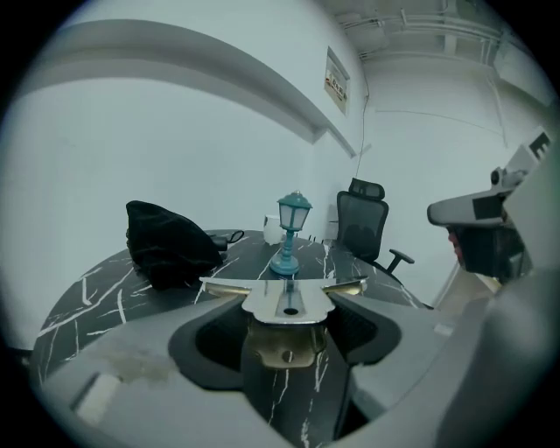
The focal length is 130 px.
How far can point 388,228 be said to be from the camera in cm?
120.6

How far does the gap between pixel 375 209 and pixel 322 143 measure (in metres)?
0.717

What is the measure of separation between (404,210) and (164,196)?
6.067ft

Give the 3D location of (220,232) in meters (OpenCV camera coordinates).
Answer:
(-0.237, 0.022, 0.480)

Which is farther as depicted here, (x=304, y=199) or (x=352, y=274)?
(x=352, y=274)

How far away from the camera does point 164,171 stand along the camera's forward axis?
0.383m

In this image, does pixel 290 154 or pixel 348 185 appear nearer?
pixel 290 154

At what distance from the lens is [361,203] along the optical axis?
103.9cm

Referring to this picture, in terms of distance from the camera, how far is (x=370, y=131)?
45.22 inches

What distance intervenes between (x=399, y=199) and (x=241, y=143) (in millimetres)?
1519

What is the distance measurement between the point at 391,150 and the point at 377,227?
35.39 inches

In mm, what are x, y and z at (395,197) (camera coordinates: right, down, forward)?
(1181, -309, 1127)

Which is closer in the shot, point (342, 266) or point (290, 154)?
point (342, 266)

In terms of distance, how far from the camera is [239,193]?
649mm

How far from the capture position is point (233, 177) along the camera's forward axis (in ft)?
1.959

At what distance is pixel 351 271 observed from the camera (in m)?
0.344

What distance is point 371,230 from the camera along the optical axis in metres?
1.017

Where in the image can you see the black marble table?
(97,290)
